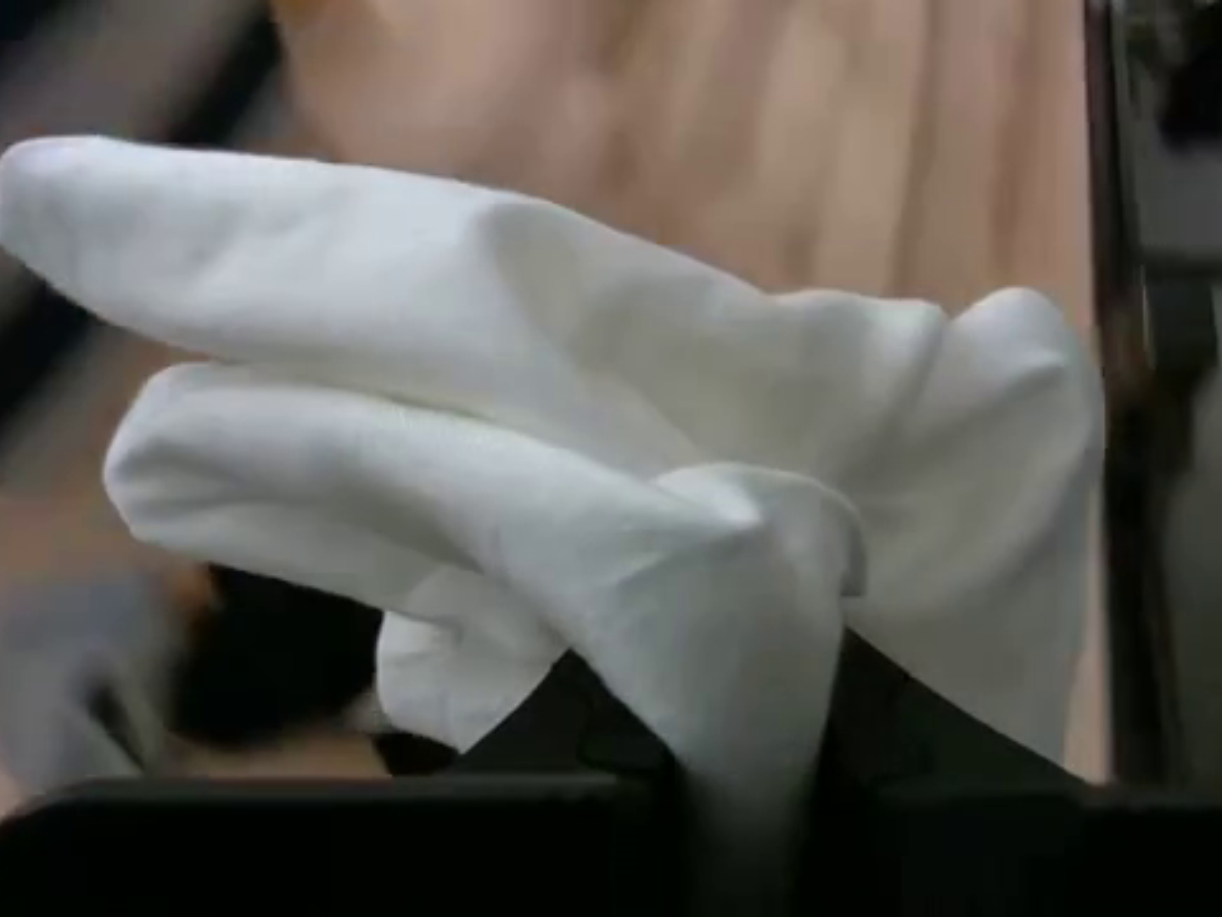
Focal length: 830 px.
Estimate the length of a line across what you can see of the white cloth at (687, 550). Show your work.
Actual span ≈ 13.9 cm
Endpoints: (115, 441), (1080, 625)
Span in the image = √((1080 - 115)² + (625 - 441)²) = 982 px
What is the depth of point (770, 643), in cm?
7.7
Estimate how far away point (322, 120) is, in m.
0.61
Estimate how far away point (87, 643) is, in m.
0.38
